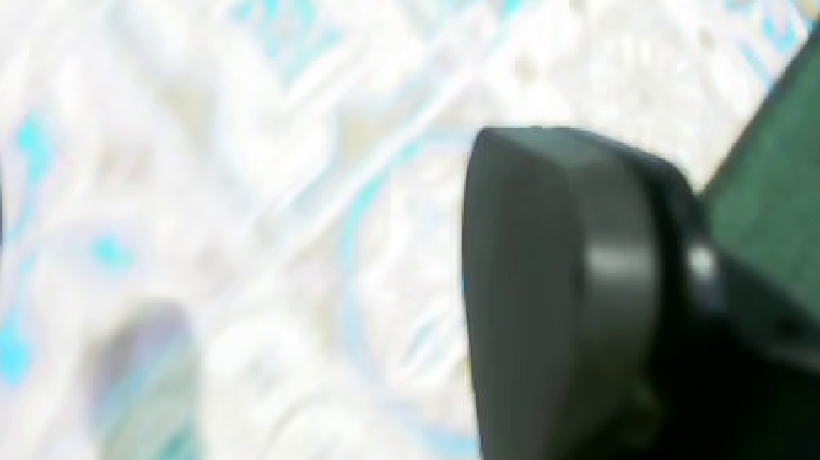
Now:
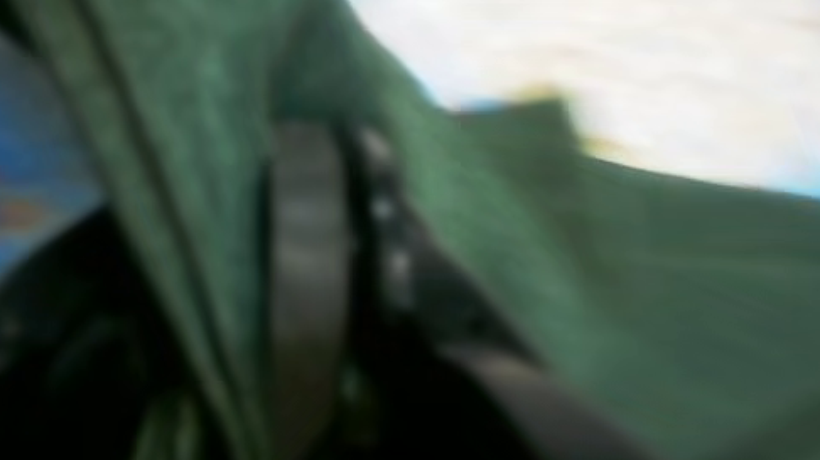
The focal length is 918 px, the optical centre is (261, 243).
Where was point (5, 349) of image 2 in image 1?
on the gripper
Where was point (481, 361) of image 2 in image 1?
on the gripper
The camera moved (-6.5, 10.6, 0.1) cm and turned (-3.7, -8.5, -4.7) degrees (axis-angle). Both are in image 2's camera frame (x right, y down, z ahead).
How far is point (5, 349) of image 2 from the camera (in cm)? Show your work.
Match in image 1: it moves with the camera, so can't triangulate
Estimated depth ≈ 8.5 cm
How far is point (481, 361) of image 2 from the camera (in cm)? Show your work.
Match in image 1: it moves with the camera, so can't triangulate
Estimated depth ≈ 8.2 cm
